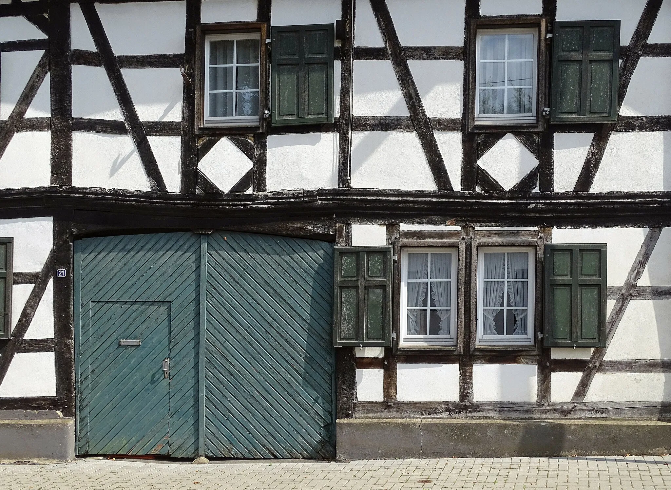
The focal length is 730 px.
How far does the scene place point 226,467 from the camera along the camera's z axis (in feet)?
26.0

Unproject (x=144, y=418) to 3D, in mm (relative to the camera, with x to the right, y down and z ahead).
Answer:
(-2172, 1971, 8328)

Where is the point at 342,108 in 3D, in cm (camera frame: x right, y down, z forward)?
(8, -150, 804)

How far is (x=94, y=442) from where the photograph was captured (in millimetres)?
8391

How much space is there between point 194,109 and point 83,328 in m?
2.80

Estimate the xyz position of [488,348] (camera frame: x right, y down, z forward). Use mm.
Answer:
(1651, 1112, 7883)

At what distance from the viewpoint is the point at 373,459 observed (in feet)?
25.9

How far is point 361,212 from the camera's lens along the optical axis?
8.02 metres

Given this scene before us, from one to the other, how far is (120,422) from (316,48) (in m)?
4.75

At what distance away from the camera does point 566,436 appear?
7730 millimetres

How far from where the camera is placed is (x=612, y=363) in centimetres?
780

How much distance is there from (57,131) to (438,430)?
5379 mm

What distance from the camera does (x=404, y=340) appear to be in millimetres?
8102

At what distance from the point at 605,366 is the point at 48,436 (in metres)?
6.18

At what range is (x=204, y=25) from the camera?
323 inches

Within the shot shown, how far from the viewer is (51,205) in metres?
8.30

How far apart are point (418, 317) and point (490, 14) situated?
11.1ft

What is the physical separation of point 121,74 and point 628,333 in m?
6.26
